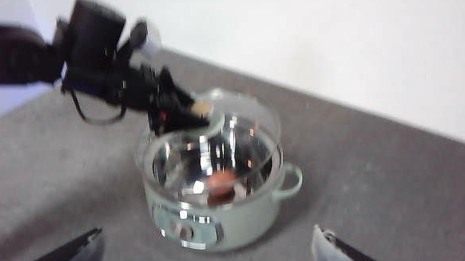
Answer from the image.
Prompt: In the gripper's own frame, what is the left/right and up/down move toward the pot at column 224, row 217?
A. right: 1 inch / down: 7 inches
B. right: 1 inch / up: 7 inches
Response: A.

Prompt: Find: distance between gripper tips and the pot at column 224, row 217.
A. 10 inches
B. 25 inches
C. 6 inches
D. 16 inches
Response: D.

